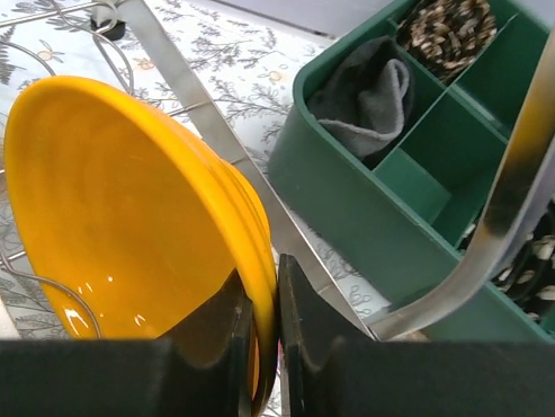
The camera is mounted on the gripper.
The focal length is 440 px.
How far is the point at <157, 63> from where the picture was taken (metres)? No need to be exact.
The point at <157, 63> sits about 0.25 m away.
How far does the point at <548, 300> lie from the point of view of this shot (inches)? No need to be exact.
Its depth is about 9 in.
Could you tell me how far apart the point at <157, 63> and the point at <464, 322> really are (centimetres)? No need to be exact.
It's about 22 cm.
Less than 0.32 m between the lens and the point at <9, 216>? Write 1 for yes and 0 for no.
1
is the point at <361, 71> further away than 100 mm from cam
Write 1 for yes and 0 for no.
1
